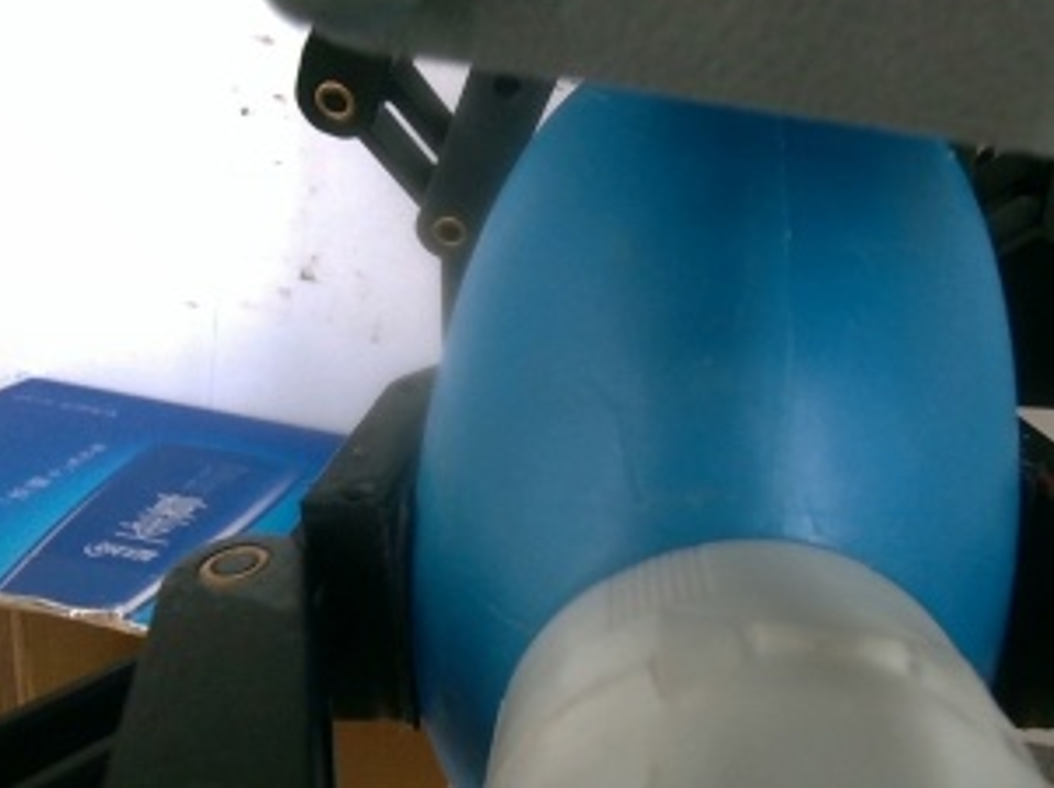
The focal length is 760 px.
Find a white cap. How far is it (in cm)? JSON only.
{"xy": [744, 667], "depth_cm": 4.9}
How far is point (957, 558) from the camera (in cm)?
7.0
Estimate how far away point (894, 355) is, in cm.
6.7
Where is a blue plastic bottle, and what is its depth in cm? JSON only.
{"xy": [726, 376], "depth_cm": 6.5}
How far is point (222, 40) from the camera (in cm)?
32.9
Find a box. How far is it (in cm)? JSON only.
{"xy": [40, 499], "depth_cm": 27.1}
